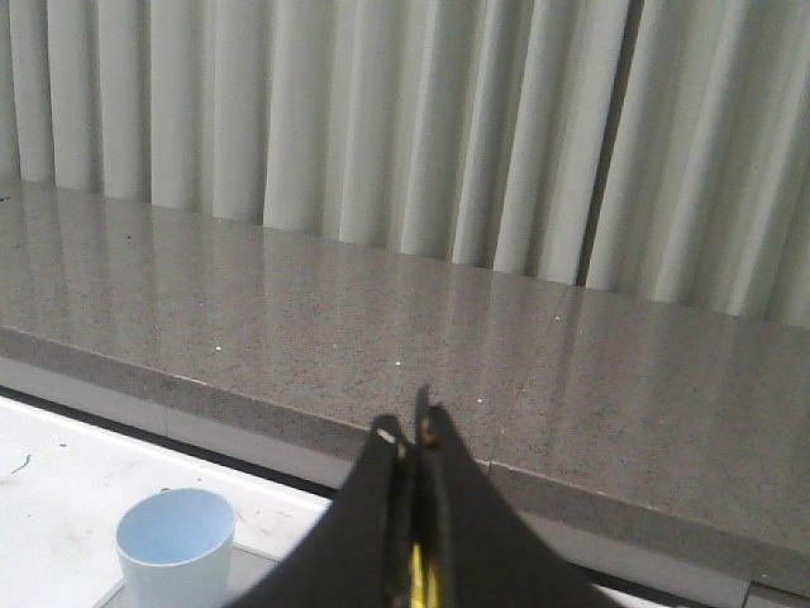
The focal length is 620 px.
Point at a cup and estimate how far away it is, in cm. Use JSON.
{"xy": [175, 535], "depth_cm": 43.9}
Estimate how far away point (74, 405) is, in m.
0.748
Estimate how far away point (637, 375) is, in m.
0.779
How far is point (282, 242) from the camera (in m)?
1.223
